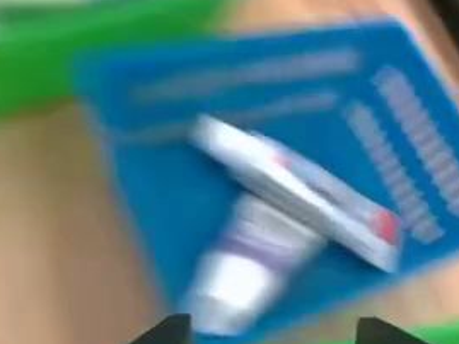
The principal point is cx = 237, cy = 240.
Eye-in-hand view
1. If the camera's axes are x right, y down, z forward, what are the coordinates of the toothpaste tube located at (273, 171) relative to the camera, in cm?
[1.8, -3.1, 24.1]
